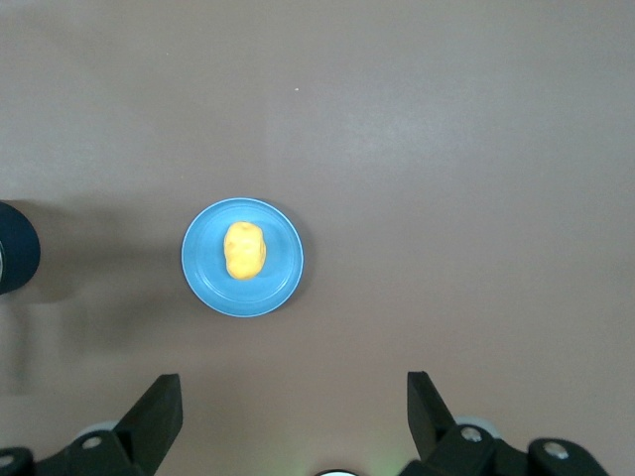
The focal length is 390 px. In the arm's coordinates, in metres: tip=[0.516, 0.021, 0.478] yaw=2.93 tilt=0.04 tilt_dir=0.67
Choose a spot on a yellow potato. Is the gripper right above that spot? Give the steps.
Yellow potato: at (245, 248)
Where the gripper would land: (317, 233)
Gap right in the image ≈ -0.109 m
Gap up in the image ≈ -0.014 m
Image right, in the arm's axes = (cos(yaw), sin(yaw)) = (cos(2.93), sin(2.93)) = (-0.978, 0.210)
Image up, in the arm's axes = (-sin(yaw), cos(yaw)) = (-0.210, -0.978)
Move = gap right × image right + gap up × image up = -0.109 × (-0.978, 0.210) + (-0.014) × (-0.210, -0.978) = (0.110, -0.009) m
Target = tip + move = (0.516, 0.021) + (0.110, -0.009) = (0.626, 0.012) m
Distance to move = √(0.110² + (-0.009)²) = 0.110 m
Lined up (within 0.02 m)? 0.110 ≥ 0.02, so no
